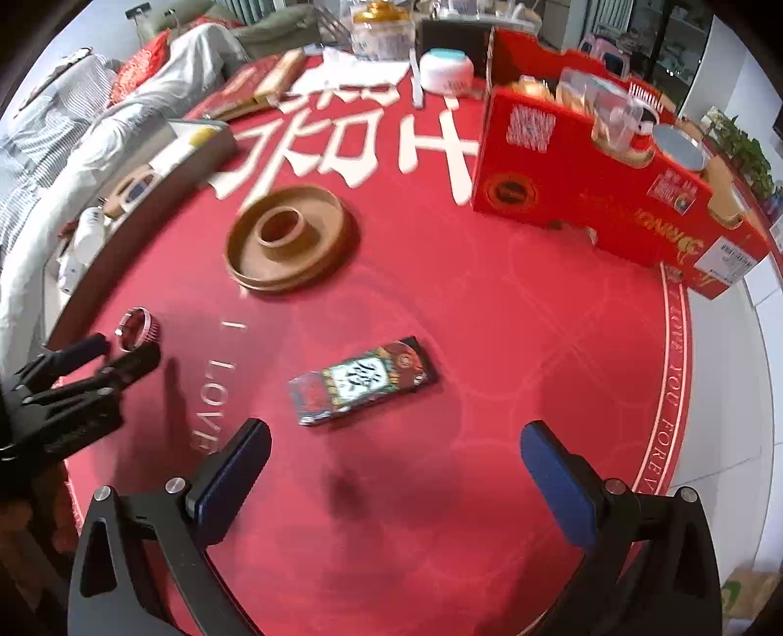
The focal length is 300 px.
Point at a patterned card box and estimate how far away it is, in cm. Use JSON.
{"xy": [362, 382], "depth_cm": 13.7}
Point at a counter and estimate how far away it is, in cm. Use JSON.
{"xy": [514, 304], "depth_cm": 16.0}
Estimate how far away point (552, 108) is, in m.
0.100
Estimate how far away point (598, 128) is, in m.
0.098
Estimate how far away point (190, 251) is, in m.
0.190
